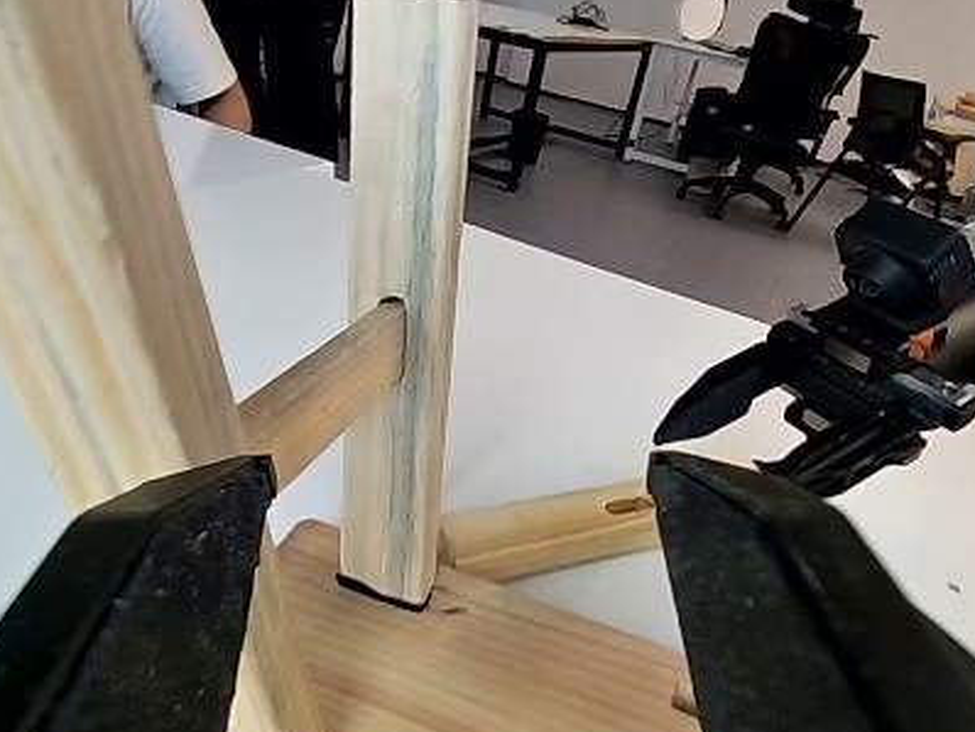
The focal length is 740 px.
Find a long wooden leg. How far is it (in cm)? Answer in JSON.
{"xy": [412, 35], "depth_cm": 20.3}
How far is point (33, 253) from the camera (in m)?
0.115
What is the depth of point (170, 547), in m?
0.072
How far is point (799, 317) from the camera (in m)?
0.308
